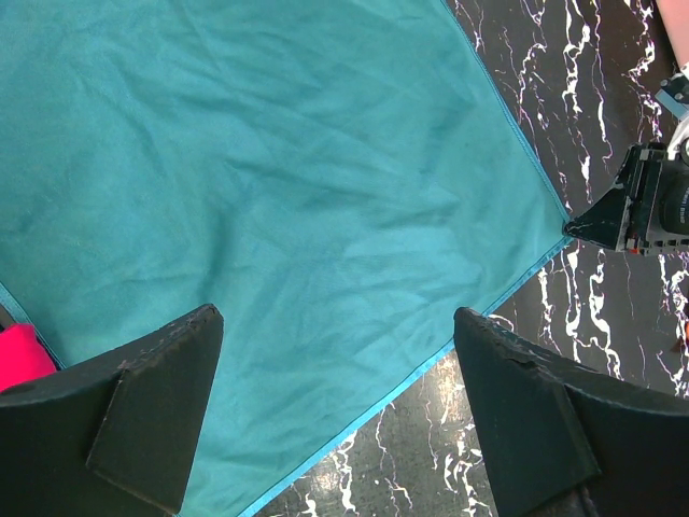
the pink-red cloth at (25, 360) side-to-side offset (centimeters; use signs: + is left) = 20.8
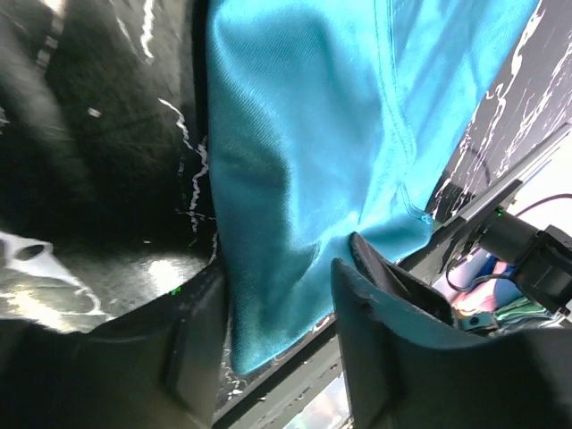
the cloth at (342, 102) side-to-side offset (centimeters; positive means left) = -2.4
